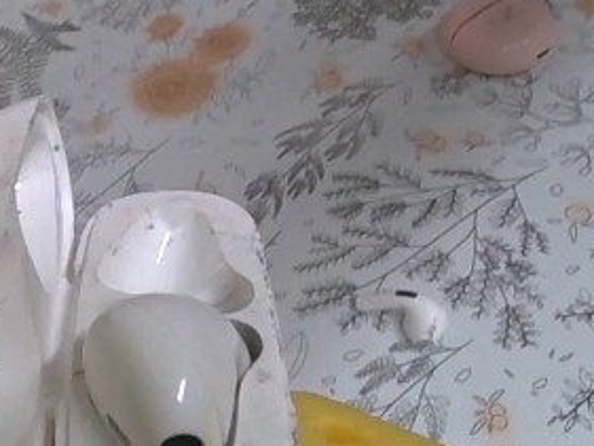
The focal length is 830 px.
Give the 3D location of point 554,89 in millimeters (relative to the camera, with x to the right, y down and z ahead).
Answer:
(114, -60, 386)

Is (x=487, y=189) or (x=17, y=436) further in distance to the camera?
(x=487, y=189)

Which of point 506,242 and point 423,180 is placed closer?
point 506,242

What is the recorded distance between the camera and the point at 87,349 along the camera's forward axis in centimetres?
7.0

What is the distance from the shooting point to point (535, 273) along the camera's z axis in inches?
12.62

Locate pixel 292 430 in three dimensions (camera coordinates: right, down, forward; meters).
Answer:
(-0.001, 0.017, 0.070)

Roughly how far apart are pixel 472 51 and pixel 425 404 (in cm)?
17.5

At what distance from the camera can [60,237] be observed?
0.09 m

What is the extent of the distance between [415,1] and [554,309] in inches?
7.84

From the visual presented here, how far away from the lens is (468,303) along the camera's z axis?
0.32 m

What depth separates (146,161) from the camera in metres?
0.38

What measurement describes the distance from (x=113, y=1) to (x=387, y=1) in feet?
0.52

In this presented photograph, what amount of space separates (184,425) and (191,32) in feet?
1.31

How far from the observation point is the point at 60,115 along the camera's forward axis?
405mm

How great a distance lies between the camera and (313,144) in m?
0.38

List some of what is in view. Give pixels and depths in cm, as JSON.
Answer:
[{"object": "round pink-white clamshell charging case", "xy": [499, 34], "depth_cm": 38.6}]

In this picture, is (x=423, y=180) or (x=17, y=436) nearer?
(x=17, y=436)

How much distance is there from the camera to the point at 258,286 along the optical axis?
85 mm
